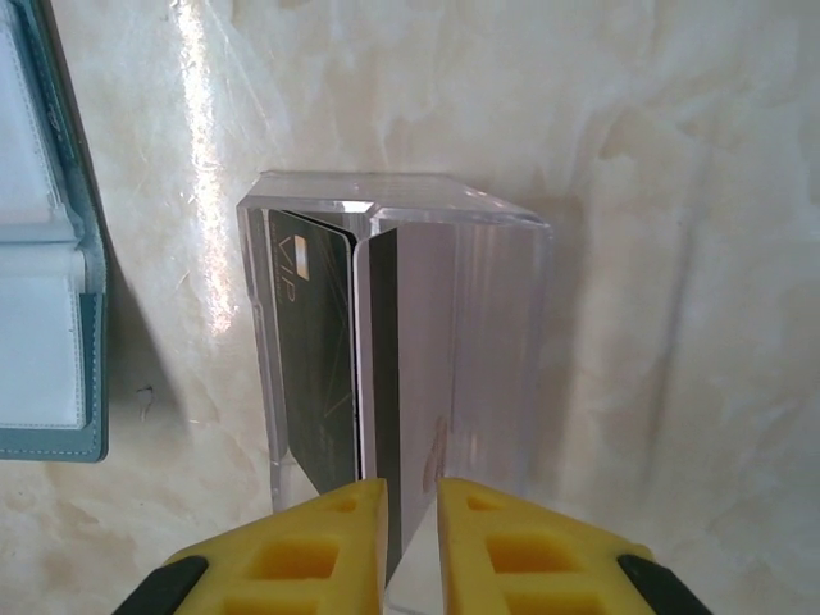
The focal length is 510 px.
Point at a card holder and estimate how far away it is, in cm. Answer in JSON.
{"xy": [53, 250], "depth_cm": 16.7}
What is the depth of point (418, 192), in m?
0.138
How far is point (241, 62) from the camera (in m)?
0.146
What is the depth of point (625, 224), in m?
0.144
